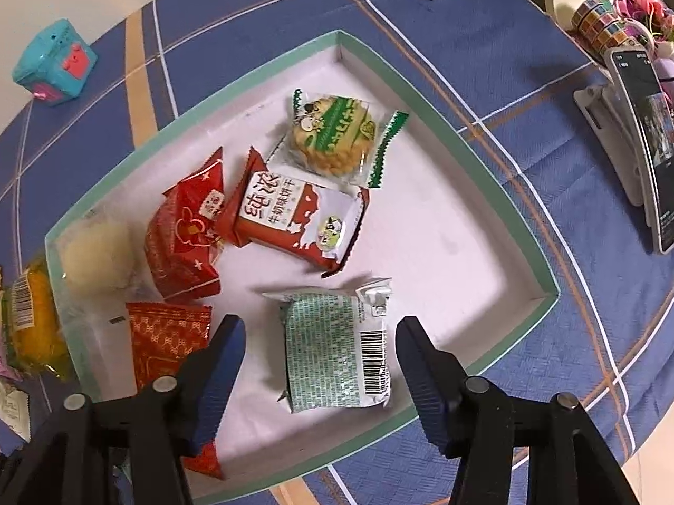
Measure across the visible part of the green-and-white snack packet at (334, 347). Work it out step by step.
True size ≈ 5.0 cm
Opposite edges: (285, 354), (386, 340)
Size in the image = sqrt((386 - 285)^2 + (354 - 340)^2) = 102 px
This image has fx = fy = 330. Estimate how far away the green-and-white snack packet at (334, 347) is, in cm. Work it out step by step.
Distance from the camera = focal length * true size / size in the image = 330 * 5.0 / 102 = 16.2 cm
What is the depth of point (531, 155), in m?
0.191
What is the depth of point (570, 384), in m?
0.148
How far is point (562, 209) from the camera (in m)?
0.178
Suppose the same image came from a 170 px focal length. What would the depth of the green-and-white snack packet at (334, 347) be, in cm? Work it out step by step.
Distance from the camera = focal length * true size / size in the image = 170 * 5.0 / 102 = 8.3 cm
